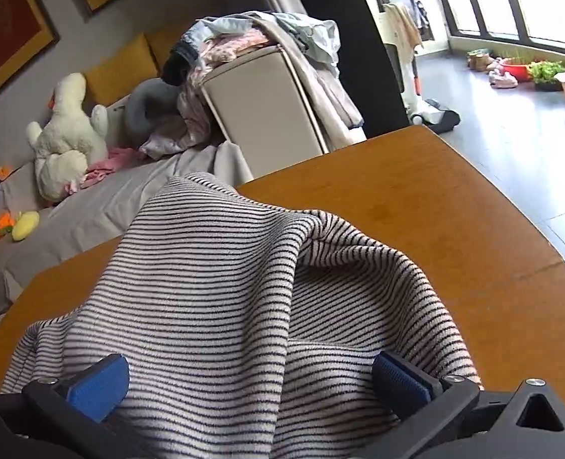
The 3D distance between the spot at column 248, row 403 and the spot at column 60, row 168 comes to 1.731 metres.
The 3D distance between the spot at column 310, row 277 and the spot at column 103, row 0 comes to 1.952 metres.
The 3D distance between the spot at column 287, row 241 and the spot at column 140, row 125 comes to 1.484 metres.
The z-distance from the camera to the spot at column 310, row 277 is 0.170 metres.
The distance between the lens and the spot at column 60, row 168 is 1.495 metres.
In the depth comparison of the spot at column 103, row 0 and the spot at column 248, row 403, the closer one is the spot at column 248, row 403.
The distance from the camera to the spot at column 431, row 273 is 0.193 metres.
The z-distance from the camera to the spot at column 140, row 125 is 1.453 metres.
